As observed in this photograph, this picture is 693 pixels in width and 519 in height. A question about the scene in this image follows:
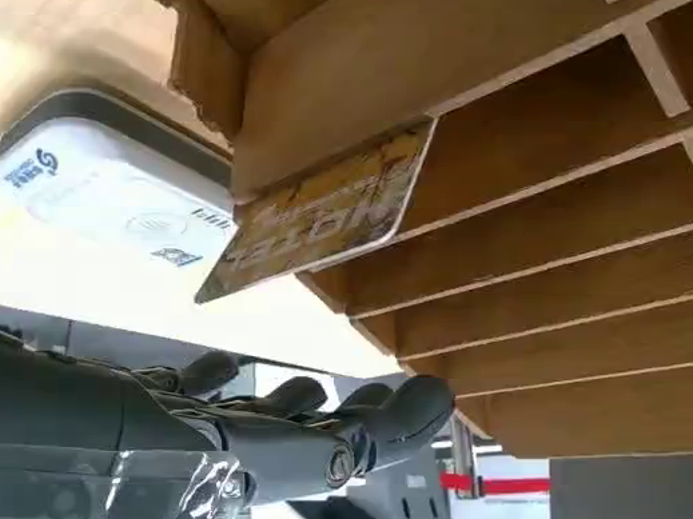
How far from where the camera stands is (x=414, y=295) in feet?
0.54

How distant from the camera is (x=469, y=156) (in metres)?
0.14

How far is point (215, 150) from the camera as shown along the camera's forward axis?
0.27 m

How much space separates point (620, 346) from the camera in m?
0.17

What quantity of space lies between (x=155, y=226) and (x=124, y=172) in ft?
0.16

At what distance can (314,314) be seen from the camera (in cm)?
51.8

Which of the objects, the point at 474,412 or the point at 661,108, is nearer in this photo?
the point at 661,108

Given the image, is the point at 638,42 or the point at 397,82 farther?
the point at 397,82

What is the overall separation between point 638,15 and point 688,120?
0.02m

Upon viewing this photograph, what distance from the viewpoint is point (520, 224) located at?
151 mm

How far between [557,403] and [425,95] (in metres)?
0.13

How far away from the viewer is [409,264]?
0.557 ft

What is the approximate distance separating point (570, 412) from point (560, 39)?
5.44 inches

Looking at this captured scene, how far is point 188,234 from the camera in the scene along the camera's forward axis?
28.5 cm

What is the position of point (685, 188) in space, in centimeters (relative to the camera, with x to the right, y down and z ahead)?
(7.2, -1.5, 12.7)

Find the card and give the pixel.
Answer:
[319,212]

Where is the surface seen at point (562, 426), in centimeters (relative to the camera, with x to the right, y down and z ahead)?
(7.2, 5.6, 19.9)

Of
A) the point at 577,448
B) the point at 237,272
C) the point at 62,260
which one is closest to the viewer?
the point at 237,272
